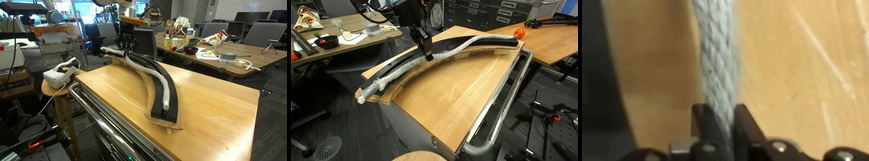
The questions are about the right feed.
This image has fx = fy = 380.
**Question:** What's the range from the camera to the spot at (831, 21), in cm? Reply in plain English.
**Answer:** Measured from the camera, the spot at (831, 21) is 29.0 centimetres away.

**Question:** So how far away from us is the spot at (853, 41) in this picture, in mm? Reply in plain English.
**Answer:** The spot at (853, 41) has a depth from the camera of 297 millimetres.

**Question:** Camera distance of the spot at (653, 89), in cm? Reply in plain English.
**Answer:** From the lens, the spot at (653, 89) is about 24.0 centimetres away.

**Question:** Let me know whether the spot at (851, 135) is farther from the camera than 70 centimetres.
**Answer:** No.

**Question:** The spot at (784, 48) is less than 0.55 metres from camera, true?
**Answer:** Yes.

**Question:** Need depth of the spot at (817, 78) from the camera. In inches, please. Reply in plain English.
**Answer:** In this image, the depth of the spot at (817, 78) is roughly 11.3 inches.

